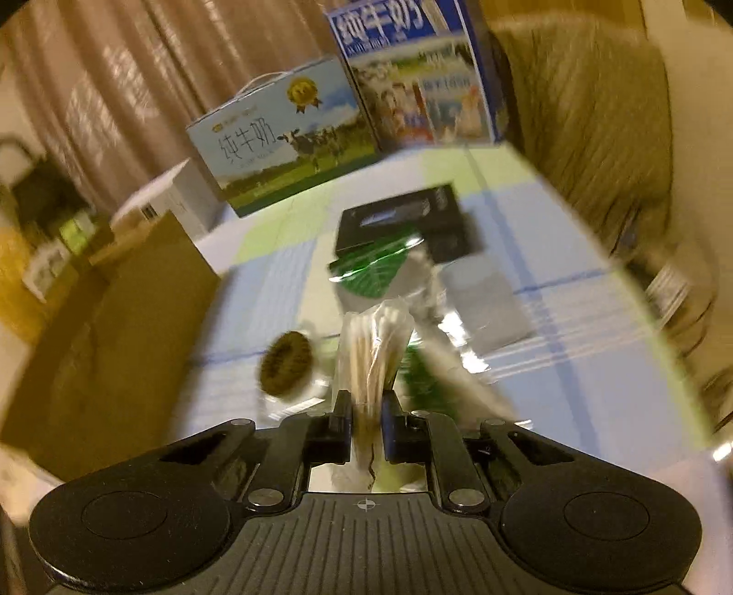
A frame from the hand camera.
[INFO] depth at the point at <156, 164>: 1350 millimeters
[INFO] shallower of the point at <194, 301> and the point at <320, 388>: the point at <320, 388>
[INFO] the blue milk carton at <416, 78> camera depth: 424 millimeters
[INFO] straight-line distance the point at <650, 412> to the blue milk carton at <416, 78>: 512 millimeters
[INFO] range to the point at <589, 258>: 262 millimeters
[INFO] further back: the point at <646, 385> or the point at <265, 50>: the point at <265, 50>
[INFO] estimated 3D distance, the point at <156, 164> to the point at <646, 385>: 1883 millimeters
